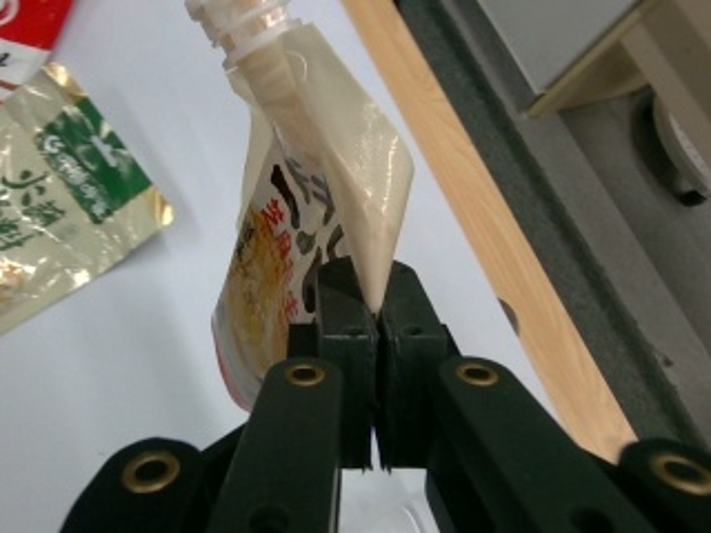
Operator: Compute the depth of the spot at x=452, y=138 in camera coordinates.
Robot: Roughly 52.0 cm.
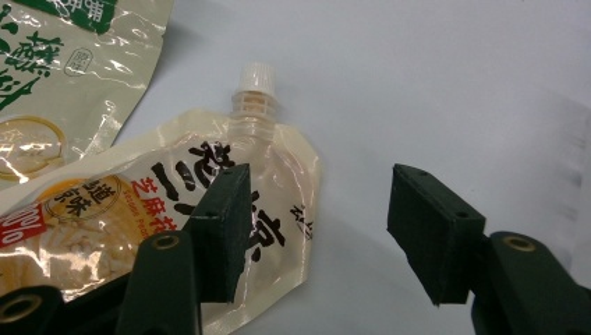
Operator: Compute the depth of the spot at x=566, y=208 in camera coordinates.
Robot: Roughly 15.4 cm.
